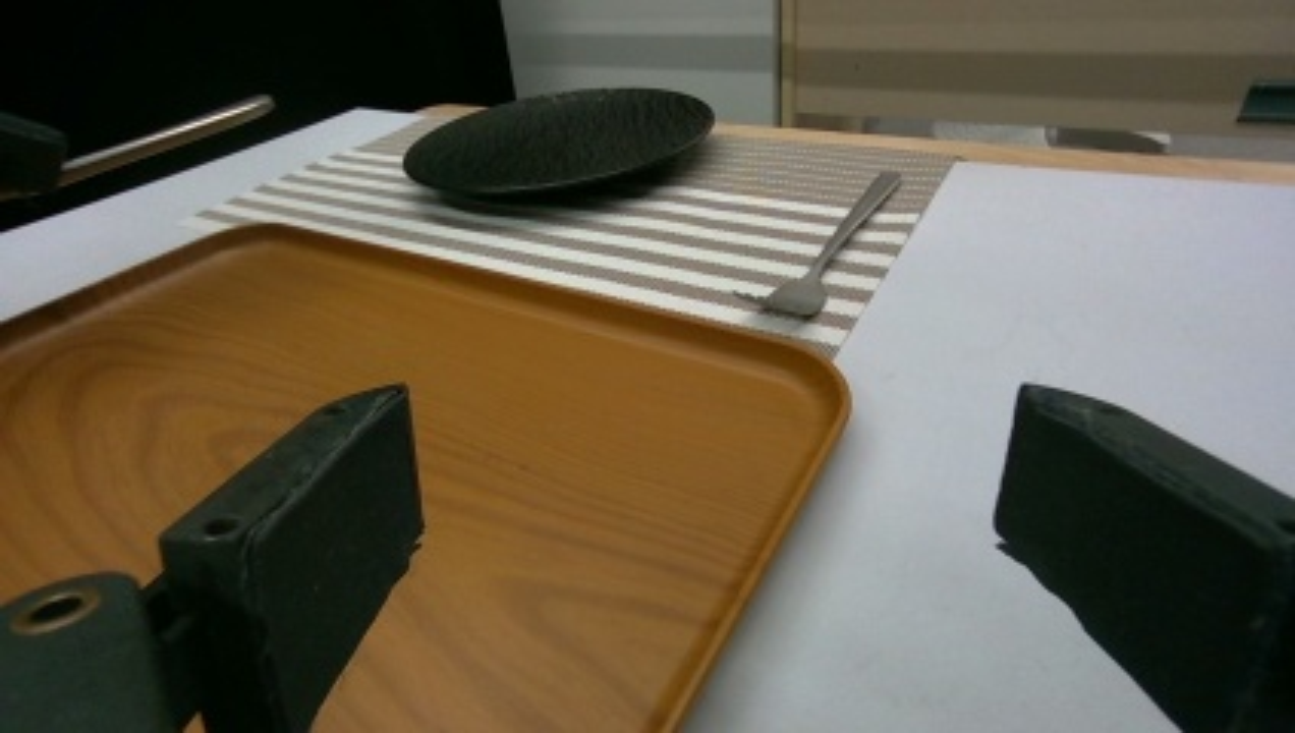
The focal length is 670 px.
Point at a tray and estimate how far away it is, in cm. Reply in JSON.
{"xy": [627, 426], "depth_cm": 22.5}
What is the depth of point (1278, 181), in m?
0.354
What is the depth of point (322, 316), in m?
0.311
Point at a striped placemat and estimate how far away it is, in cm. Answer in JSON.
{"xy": [713, 230], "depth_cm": 34.7}
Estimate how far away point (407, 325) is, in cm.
29.5
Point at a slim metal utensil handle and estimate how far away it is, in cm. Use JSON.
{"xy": [884, 184], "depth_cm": 36.8}
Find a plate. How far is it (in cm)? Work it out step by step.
Location: (545, 145)
Edges: (403, 164), (712, 120)
Size in the image = sqrt((712 - 403)^2 + (164 - 120)^2) = 312 px
Actual size ≈ 20.3 cm
Distance = focal length * actual size / size in the image = 670 * 20.3 / 312 = 43.6 cm
